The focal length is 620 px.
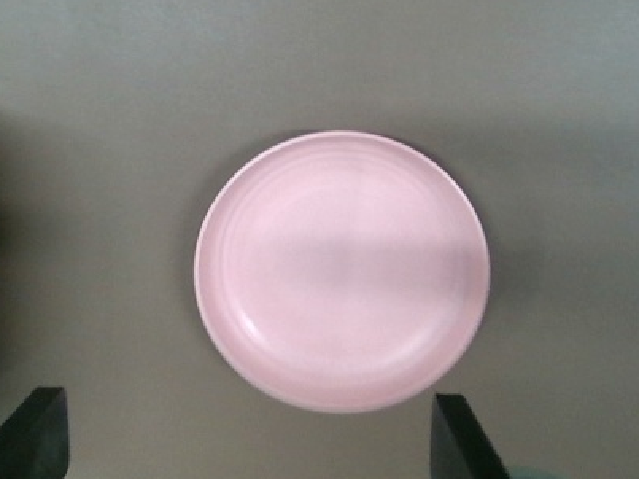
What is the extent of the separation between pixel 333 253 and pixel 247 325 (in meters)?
0.08

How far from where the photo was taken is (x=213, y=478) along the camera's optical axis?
0.49m

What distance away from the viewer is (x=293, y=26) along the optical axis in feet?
1.30

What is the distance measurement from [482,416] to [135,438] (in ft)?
0.87

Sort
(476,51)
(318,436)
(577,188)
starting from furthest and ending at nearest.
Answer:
(318,436)
(577,188)
(476,51)

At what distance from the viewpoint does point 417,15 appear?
15.55 inches

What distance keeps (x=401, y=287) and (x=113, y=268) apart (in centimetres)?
20.7

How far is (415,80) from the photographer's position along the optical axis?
407 millimetres

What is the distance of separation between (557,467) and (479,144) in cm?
25.6

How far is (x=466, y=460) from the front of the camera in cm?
12.4

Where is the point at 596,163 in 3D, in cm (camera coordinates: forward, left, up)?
(42.4, -18.8, 5.2)

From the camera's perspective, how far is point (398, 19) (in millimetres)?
396

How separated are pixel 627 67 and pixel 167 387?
1.290 ft

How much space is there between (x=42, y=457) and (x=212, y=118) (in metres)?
0.30

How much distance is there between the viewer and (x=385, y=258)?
0.44 metres

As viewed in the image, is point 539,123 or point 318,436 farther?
point 318,436

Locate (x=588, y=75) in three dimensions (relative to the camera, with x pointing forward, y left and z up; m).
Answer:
(0.407, -0.178, 0.109)

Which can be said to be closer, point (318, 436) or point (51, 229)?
point (51, 229)

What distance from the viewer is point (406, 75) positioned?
40.6 centimetres

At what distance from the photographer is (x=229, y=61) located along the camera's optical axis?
1.317ft

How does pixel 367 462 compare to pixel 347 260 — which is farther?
pixel 367 462

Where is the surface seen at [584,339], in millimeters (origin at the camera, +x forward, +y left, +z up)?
(459, -191, -72)

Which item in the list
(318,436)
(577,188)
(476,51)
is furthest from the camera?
(318,436)
